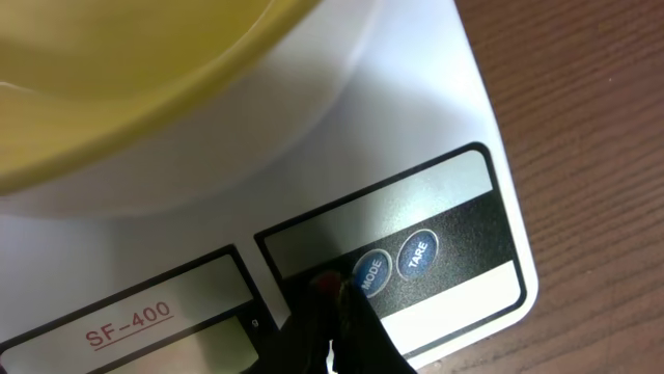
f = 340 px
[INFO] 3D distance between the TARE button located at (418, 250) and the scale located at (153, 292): 2.9 in.
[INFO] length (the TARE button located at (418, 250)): 0.6 in.
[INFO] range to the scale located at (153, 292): 3.5 in.
